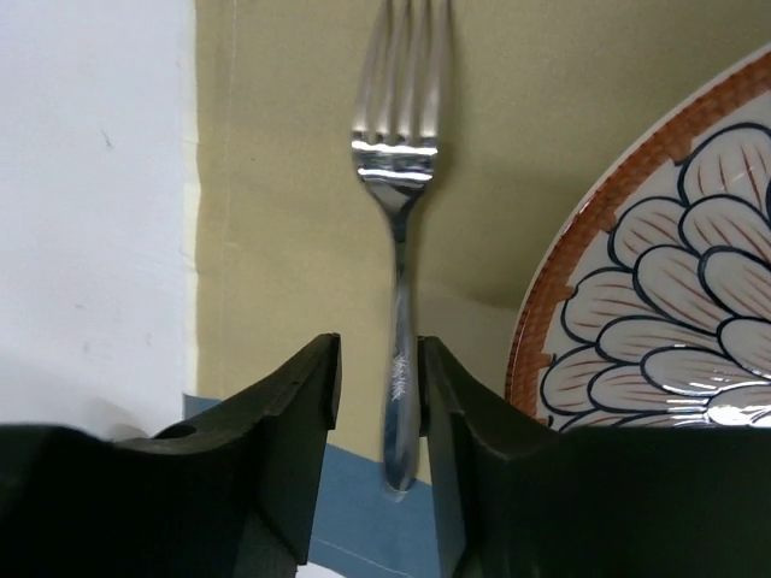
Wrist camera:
Question: If the camera were level and pointing due north, would the plate near (643,325) be toward the west or east?
Answer: east

Question: To slide the plate near (643,325) toward the centre of the photo, which side of it should I push, right or left?
Answer: right

